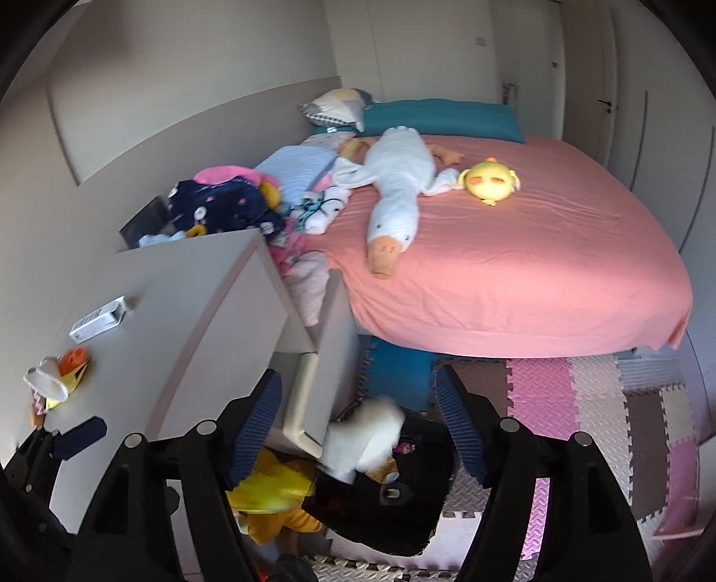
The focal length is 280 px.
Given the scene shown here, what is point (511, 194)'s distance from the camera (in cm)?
86.2

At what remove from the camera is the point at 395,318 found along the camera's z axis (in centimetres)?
85.5

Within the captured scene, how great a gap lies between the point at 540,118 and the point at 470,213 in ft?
11.88

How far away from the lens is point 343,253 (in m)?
0.76

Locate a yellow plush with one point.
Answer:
(273,497)

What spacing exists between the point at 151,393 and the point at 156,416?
0.03 meters

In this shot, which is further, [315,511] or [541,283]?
[541,283]

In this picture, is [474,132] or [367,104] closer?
[474,132]

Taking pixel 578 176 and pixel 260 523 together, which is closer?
pixel 260 523

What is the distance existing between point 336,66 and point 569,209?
8.097 ft

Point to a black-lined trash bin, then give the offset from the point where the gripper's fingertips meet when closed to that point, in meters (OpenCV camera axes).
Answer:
[420,532], offset (0.146, 0.512, 0.339)

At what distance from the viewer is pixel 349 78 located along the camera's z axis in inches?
79.74

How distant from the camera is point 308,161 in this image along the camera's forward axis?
3.015 feet

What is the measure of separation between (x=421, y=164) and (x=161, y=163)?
87.0 centimetres

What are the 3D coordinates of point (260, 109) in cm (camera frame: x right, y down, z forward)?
(-47.2, -92.6, 101.9)

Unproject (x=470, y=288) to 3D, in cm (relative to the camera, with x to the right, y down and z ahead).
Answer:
(31.0, -3.7, 72.0)

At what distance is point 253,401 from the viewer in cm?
8.9

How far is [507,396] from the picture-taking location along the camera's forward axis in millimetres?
829

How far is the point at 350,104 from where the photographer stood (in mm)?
1449
